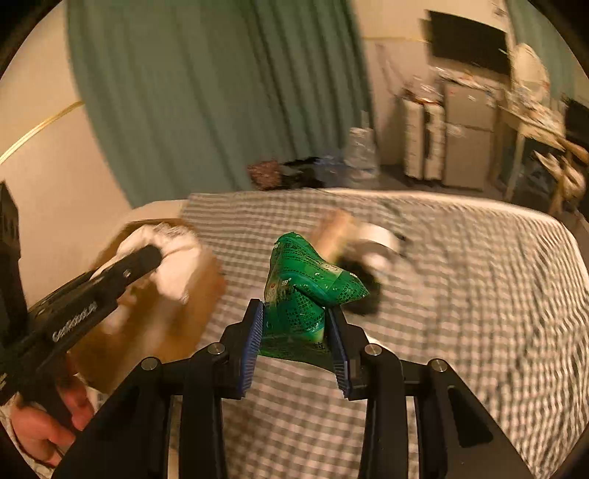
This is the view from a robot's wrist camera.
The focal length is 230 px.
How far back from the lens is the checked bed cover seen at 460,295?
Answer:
Estimated at 26.5 centimetres.
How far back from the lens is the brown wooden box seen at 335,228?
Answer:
Estimated at 34.0 centimetres.
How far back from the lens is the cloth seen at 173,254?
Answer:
Estimated at 15.3 centimetres.
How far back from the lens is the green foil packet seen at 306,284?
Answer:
Estimated at 10.7 centimetres.
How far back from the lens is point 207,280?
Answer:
Estimated at 34.3 centimetres.
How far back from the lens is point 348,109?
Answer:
Estimated at 164.3 centimetres.
